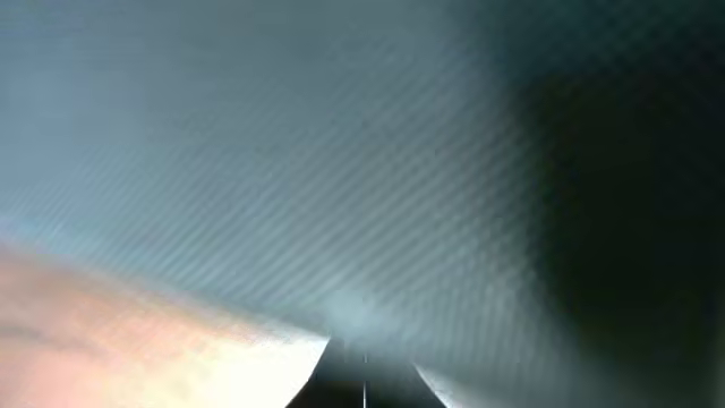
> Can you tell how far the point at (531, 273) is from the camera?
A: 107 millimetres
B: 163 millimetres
A
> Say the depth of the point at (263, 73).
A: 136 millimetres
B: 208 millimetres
A
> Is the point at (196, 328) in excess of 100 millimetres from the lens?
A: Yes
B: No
A
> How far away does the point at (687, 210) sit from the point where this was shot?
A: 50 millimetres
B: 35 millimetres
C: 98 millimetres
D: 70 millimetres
C
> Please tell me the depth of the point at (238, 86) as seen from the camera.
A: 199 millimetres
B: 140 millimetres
B
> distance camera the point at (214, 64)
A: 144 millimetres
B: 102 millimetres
A
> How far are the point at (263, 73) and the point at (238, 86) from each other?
12 millimetres
